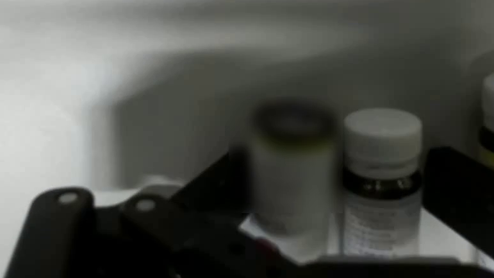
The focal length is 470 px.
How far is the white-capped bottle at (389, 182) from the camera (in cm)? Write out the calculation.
Physical size ≈ 2.2 cm
Edges: (343, 182), (421, 182)
Size in pixels = 421 - 343 = 78 px
Depth = focal length * physical size / size in pixels = 470 * 2.2 / 78 = 13.3 cm
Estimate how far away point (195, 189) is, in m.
0.121
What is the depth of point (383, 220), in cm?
13.7
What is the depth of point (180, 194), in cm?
12.0
